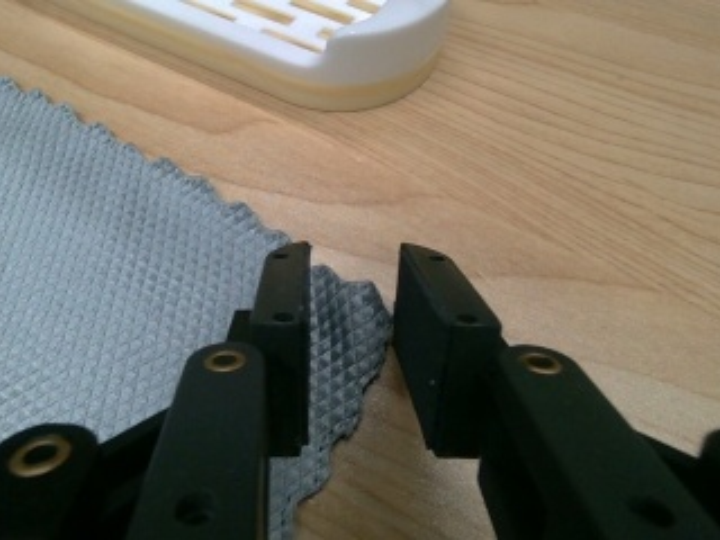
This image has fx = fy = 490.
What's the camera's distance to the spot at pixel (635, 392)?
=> 10.9 centimetres
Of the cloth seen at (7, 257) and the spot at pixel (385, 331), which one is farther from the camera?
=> the cloth seen at (7, 257)
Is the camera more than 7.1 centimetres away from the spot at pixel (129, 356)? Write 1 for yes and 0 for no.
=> 1
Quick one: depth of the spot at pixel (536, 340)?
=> 11.3 centimetres
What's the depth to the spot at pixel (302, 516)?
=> 9.3 centimetres
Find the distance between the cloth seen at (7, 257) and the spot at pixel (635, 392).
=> 15.0 centimetres
